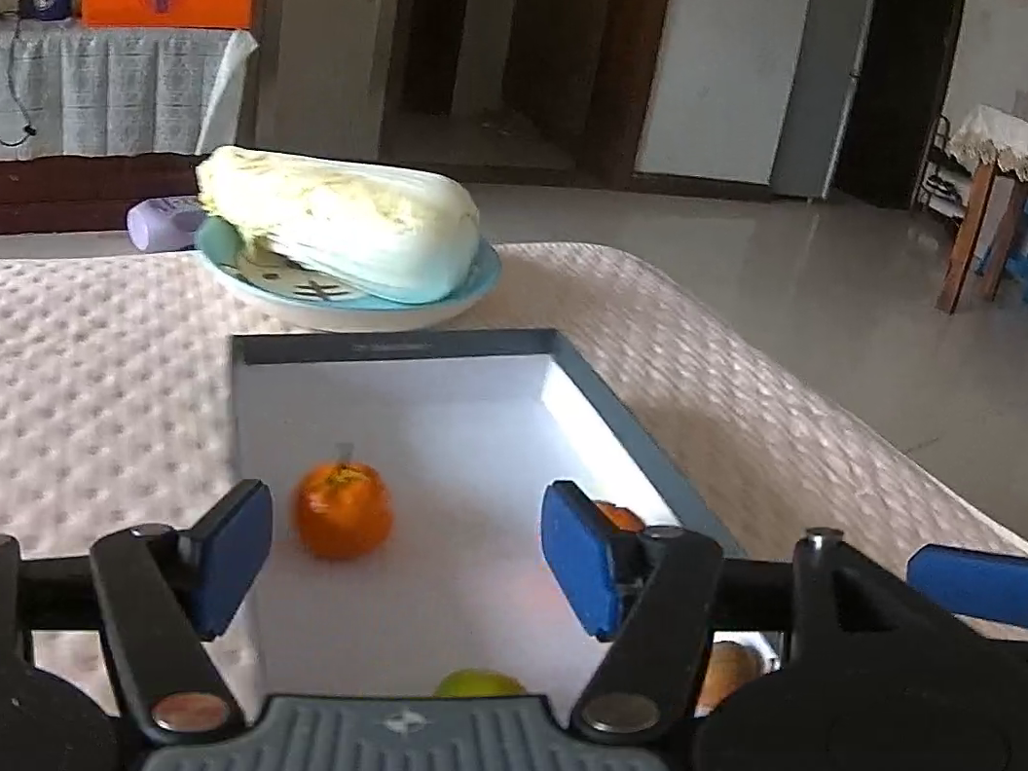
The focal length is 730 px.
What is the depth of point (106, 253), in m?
1.62
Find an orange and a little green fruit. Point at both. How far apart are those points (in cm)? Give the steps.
Orange: at (342, 508), depth: about 26.3 cm
Little green fruit: at (483, 679), depth: about 20.3 cm
Gap in the image plane: about 6.2 cm
Depth gap = 26.3 - 20.3 = 6.0 cm
Distance = sqrt(gap in the image plane^2 + depth gap^2) = sqrt(6.2^2 + 6.0^2) = 8.6 cm
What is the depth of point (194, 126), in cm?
166.2
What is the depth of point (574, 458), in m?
0.36
